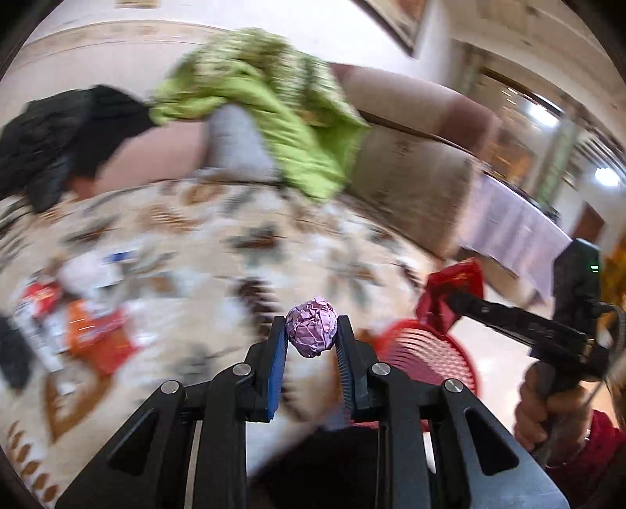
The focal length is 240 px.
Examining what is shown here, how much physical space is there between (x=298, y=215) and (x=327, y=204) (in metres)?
0.149

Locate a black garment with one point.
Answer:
(59, 137)

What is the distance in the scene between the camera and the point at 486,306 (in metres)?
0.157

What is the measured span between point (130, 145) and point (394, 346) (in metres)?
0.834

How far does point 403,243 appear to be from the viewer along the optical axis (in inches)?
25.24

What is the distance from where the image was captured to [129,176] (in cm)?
52.3

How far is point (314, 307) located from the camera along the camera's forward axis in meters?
0.116

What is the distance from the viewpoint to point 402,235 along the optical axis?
694mm

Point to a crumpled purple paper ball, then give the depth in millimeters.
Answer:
[312,332], 109 millimeters

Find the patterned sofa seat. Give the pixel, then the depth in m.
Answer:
(235, 243), 0.437 m

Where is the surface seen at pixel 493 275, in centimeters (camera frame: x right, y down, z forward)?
(168.5, 13.8, 175.3)

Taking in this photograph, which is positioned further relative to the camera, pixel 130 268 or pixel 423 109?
pixel 423 109

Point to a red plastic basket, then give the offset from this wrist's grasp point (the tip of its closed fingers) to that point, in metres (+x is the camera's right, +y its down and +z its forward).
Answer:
[430,352], offset (0.222, 0.136, 0.254)

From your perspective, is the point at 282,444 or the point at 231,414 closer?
the point at 231,414

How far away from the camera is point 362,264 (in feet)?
1.613

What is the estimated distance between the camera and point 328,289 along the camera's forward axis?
0.403 metres

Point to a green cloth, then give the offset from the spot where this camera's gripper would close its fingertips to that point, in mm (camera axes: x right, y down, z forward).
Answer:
[274,110], offset (-120, -523, 534)

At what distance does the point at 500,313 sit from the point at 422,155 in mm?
661

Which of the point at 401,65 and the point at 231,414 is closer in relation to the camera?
the point at 231,414

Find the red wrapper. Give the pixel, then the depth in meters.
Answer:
(450, 290), 0.193 meters

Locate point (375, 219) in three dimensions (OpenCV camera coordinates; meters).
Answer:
(0.201, -0.130, 0.737)

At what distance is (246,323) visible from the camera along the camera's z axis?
299 millimetres

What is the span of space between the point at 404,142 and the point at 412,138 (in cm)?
3.2
